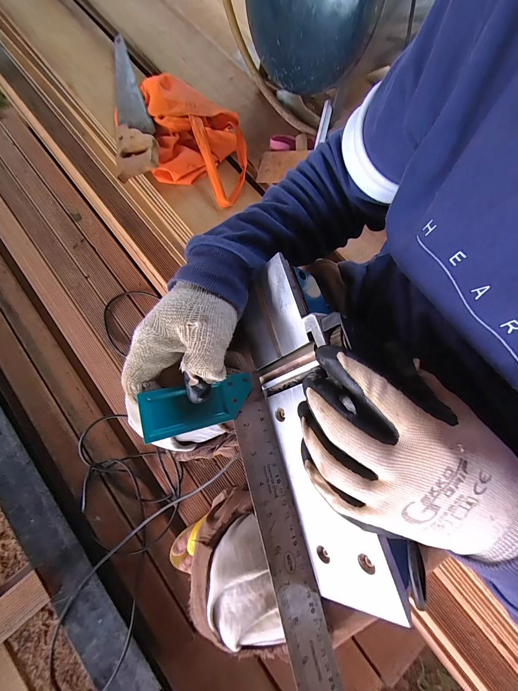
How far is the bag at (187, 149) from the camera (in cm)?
62.1
